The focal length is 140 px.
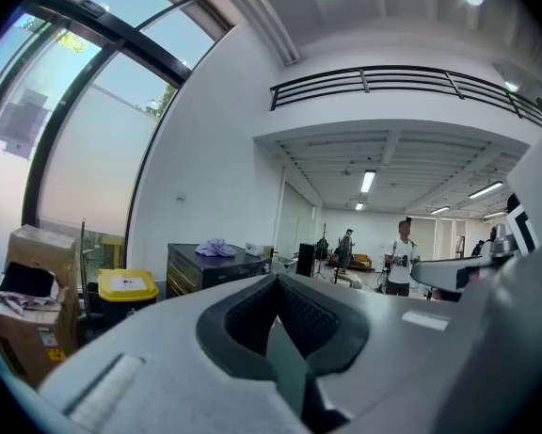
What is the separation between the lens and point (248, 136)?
73.77 inches

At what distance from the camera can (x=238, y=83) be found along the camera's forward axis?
4.865 ft

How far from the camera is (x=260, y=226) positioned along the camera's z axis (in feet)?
7.883

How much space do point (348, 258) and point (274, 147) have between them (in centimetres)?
269.2

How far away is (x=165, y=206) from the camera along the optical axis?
1.092 metres

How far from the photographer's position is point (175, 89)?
106.2cm

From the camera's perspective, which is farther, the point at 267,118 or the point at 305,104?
the point at 267,118

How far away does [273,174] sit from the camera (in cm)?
258.2

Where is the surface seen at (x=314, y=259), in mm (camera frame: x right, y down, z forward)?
(1154, 1139, 3627)

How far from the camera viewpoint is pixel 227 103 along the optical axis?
56.22 inches

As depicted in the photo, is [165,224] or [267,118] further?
[267,118]

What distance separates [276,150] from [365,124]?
1577 millimetres

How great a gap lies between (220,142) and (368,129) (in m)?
1.765

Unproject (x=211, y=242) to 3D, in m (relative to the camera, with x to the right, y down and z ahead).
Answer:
(-0.375, 0.163, 0.856)

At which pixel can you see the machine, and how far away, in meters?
(210, 265), 0.650 meters

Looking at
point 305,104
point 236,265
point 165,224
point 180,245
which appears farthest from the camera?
point 305,104

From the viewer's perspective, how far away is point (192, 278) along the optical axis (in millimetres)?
631

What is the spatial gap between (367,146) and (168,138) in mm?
2708
